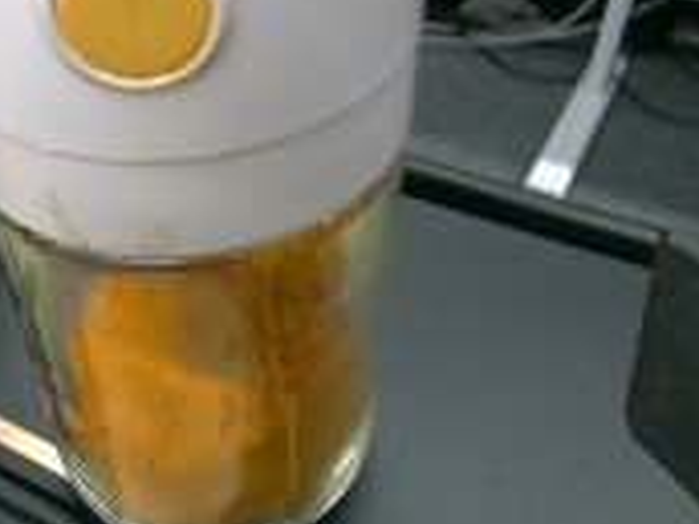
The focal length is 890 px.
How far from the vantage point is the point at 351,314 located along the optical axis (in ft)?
0.38

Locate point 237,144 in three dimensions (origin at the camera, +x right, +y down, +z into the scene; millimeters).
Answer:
(-11, -11, 83)

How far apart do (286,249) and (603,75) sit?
6.626ft

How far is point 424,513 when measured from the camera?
0.16 meters

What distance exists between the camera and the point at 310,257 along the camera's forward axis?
0.10 metres

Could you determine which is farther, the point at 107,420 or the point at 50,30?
the point at 107,420

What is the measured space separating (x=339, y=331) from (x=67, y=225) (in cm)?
3.9

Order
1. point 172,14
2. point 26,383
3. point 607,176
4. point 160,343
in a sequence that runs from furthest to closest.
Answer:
point 607,176 → point 26,383 → point 160,343 → point 172,14

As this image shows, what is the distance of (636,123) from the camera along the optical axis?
6.483 feet

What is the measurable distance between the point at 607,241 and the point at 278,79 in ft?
0.45

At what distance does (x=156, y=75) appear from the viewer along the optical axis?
0.246 ft

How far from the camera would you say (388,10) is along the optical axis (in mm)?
85

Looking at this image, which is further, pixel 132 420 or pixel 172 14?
pixel 132 420

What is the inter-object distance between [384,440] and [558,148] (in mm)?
1757

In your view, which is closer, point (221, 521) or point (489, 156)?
point (221, 521)

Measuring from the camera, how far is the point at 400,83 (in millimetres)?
95

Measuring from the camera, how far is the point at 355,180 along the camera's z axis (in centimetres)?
9.6

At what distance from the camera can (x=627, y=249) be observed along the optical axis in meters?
0.20

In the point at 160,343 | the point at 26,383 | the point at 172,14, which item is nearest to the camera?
the point at 172,14

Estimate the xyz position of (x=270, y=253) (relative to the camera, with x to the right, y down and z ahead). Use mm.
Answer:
(-9, -1, 95)

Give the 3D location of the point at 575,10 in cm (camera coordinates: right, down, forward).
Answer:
(50.8, -58.6, 214.6)

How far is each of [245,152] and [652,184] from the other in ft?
6.04
